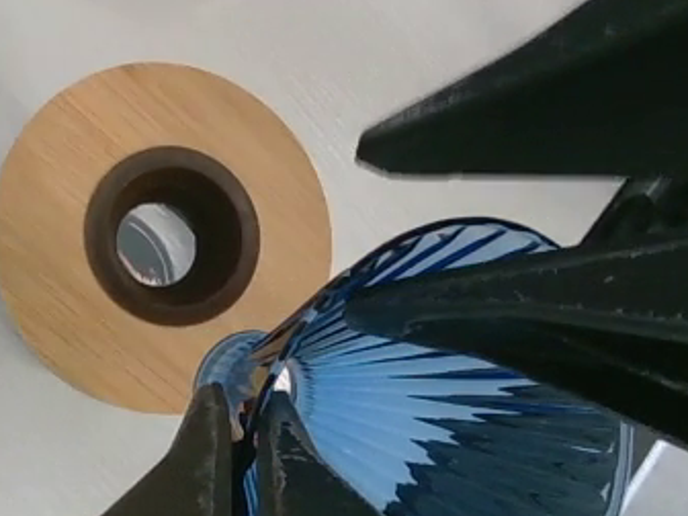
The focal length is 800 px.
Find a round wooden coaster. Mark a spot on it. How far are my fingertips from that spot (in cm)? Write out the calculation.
Where the fingertips would meet: pixel (248, 402), depth ≈ 14.9 cm
Round wooden coaster: pixel (150, 132), depth ≈ 27.2 cm
Ahead = object depth − fingertip depth = 27.2 − 14.9 = 12.3 cm
Right of the fingertips ≈ -3.5 cm
Down from the fingertips ≈ -7.7 cm
Total distance = √(ahead² + right² + down²) = √(12.3² + (-3.5)² + (-7.7)²) = 14.9 cm
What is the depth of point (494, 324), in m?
0.14
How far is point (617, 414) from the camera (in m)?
0.15
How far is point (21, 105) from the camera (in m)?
0.39
